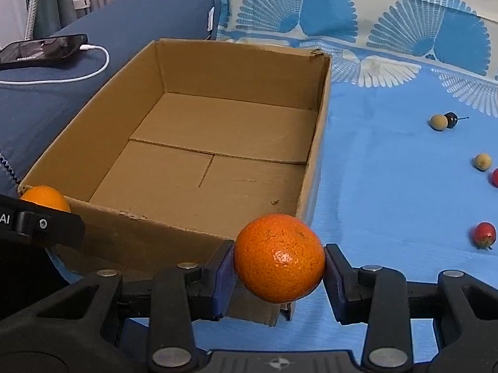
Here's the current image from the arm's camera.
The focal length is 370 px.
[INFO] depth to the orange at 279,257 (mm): 124
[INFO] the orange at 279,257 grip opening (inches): 1.3
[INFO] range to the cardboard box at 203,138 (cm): 52.3
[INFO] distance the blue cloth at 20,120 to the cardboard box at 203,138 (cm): 26.1
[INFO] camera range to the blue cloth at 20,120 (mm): 373
